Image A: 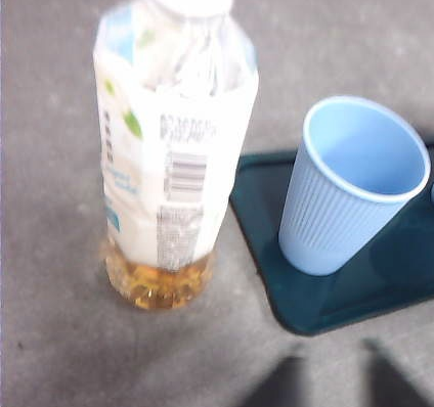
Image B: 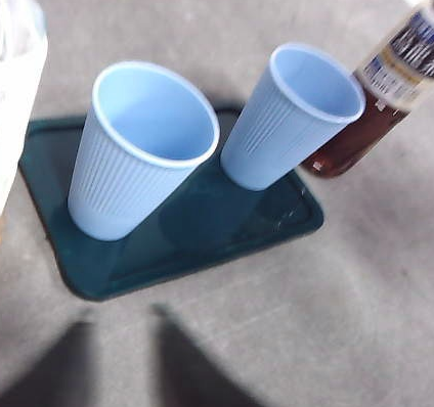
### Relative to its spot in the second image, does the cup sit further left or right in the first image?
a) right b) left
a

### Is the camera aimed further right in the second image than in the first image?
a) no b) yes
b

